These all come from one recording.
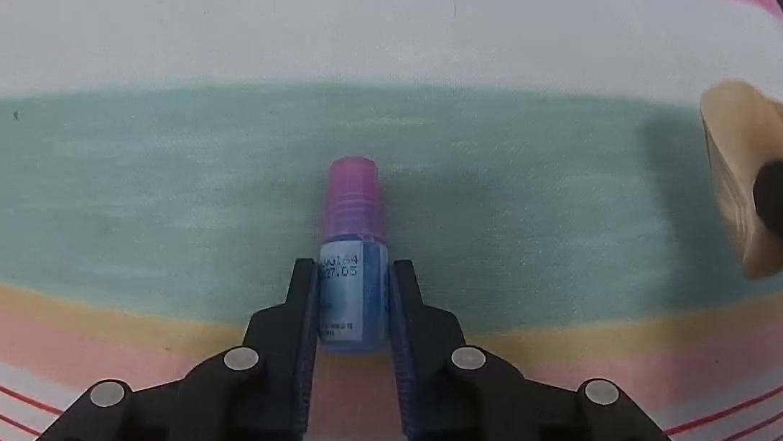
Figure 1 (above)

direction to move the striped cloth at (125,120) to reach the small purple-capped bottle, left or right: right
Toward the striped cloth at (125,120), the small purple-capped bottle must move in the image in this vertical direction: up.
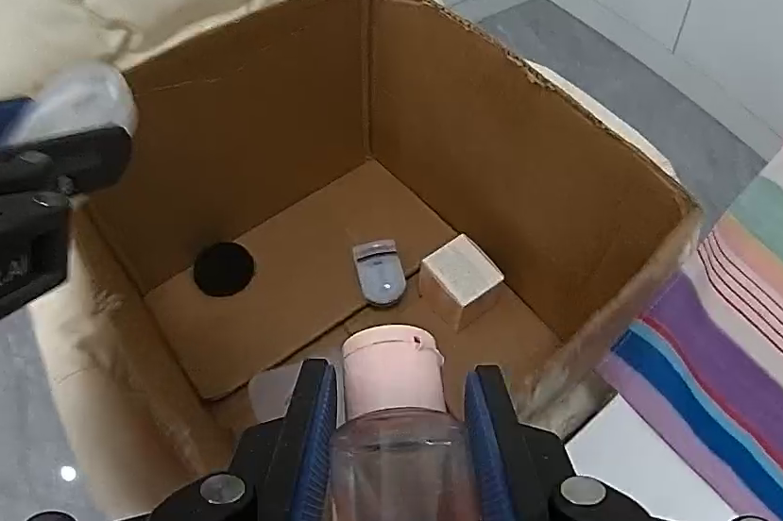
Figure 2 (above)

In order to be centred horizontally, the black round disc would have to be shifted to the right.
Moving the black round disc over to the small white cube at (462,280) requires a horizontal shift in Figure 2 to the right.
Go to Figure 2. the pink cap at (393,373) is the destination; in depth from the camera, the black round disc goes closer
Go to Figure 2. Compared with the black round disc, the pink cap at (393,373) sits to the right in the photo.
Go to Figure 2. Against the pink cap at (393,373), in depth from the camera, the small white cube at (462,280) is farther.
